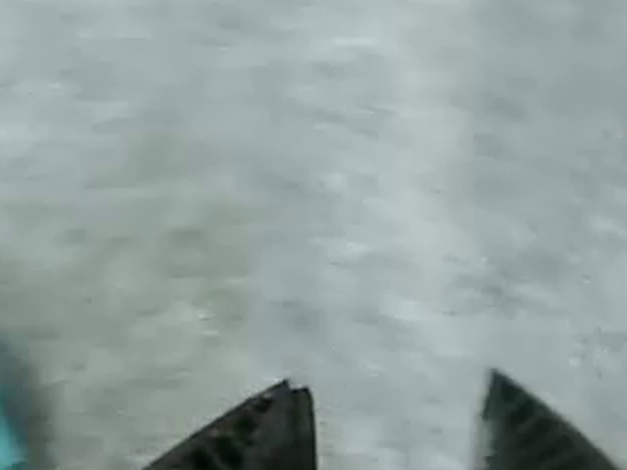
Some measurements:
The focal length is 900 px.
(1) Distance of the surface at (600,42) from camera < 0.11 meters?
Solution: no
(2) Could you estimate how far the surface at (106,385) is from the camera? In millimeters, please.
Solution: 266
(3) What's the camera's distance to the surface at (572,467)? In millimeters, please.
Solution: 109
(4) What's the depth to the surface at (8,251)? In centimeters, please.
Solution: 26.7
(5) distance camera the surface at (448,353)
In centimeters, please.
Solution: 25.6
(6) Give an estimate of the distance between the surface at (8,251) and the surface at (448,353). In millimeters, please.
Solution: 130
